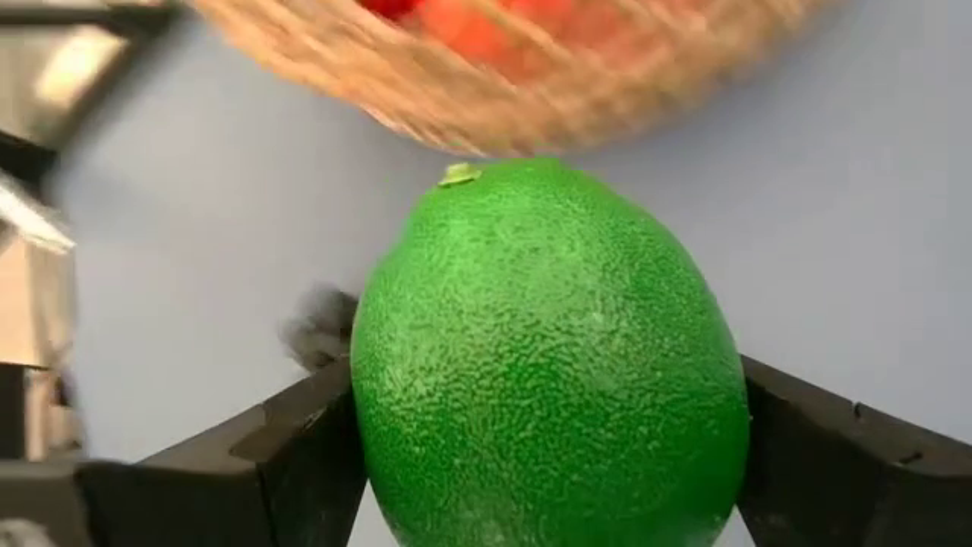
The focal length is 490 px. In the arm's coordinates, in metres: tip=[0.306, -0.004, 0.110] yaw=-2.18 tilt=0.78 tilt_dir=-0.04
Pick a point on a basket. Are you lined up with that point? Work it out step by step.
Basket: at (477, 113)
Where the gripper would land if lowered straight down: (534, 358)
Offset right in the image ≈ -0.040 m
Offset up in the image ≈ 0.103 m
Image right, in the arm's axes = (cos(yaw), sin(yaw)) = (cos(-2.18), sin(-2.18)) = (-0.572, -0.820)
Image up, in the arm's axes = (-sin(yaw), cos(yaw)) = (0.820, -0.572)
Move = offset right * image right + offset up * image up = -0.040 * (-0.572, -0.820) + 0.103 * (0.820, -0.572) = (0.107, -0.026) m
Goal = tip + move = (0.306, -0.004) + (0.107, -0.026) = (0.413, -0.030) m
Distance to move = sqrt(0.107^2 + (-0.026)^2) = 0.110 m
Lined up (within 0.02 m)? 0.110 >= 0.02, so no
